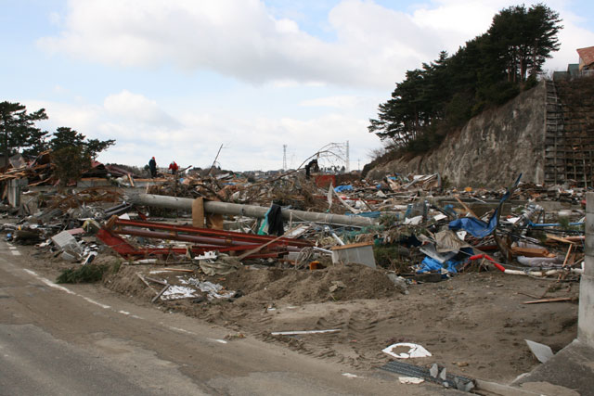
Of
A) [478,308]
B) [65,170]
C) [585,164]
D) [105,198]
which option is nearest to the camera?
[478,308]

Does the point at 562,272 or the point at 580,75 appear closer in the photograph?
the point at 562,272

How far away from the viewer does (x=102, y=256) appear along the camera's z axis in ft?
34.6

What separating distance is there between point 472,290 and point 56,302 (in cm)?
684

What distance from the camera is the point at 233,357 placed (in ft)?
17.0

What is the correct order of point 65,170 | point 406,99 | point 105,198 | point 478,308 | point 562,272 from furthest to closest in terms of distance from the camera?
point 406,99
point 65,170
point 105,198
point 562,272
point 478,308

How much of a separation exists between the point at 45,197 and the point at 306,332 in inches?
682

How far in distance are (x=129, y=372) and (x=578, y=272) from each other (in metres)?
6.86

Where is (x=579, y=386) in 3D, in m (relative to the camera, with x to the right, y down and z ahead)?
(2.60, 1.73, 4.27)

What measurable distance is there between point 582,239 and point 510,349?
5749 mm

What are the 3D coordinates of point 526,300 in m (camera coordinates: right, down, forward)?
(3.42, 1.52, 6.91)

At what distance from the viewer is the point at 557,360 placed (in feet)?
15.5

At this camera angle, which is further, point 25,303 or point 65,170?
point 65,170

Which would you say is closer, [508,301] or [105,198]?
[508,301]

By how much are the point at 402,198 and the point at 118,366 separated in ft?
66.0

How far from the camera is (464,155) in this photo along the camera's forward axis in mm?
38438

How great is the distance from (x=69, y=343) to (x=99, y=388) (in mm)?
1573

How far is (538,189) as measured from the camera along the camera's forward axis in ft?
82.0

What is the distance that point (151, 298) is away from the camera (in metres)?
7.82

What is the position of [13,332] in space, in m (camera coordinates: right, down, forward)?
(-3.58, 1.70, 5.87)

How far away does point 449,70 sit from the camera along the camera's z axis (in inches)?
1702

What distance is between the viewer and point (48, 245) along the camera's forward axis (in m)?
13.2

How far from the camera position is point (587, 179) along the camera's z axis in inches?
1163
